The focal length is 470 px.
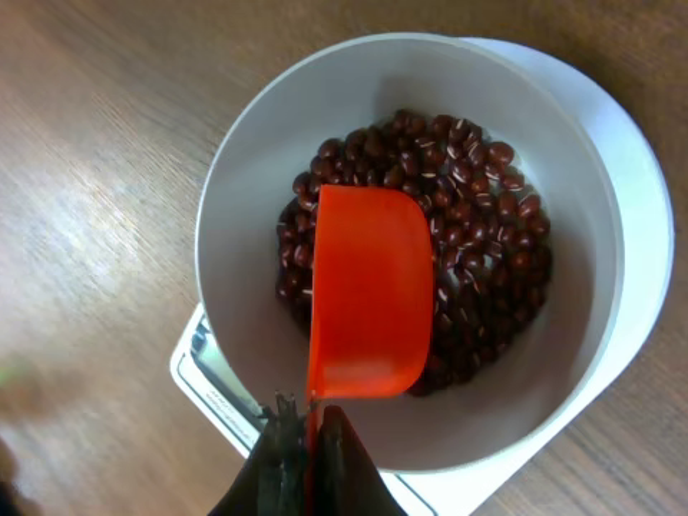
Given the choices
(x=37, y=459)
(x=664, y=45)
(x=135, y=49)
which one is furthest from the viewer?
(x=37, y=459)

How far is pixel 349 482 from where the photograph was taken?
0.06 meters

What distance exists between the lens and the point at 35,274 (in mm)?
309

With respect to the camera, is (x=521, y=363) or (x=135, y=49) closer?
(x=521, y=363)

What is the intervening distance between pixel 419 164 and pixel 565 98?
0.05 meters

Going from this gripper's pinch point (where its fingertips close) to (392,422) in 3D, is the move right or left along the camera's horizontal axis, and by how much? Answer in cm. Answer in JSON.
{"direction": "right", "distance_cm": 2.1}

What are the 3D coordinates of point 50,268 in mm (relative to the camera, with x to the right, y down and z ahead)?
(-198, 7, 302)

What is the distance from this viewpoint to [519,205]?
15.1 centimetres

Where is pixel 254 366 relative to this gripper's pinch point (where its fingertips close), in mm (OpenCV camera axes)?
(-24, 1, 56)

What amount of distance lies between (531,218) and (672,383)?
0.09 meters

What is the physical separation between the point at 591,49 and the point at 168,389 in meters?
0.27

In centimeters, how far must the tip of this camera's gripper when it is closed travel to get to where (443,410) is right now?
6.7

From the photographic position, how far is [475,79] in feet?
0.41

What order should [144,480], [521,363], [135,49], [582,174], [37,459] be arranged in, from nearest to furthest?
[582,174], [521,363], [135,49], [144,480], [37,459]

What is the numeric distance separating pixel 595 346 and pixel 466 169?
2.68 inches

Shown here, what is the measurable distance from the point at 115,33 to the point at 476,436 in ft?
0.94

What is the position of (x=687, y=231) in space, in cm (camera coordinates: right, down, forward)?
(12.3, -1.0, 17.3)

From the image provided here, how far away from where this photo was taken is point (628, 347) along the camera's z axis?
0.511 ft

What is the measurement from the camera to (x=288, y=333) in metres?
0.17

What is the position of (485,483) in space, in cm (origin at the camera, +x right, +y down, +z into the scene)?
(5.5, 8.8, 18.3)

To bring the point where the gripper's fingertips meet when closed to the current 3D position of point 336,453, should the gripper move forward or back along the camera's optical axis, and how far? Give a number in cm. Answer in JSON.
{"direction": "back", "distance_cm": 2.4}

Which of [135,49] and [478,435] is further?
[135,49]

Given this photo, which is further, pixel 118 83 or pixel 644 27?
pixel 118 83

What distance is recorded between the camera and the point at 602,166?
10.5cm

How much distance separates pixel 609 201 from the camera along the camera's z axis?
105mm

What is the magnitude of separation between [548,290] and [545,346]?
0.77 inches

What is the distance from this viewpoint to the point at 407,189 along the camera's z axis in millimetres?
158
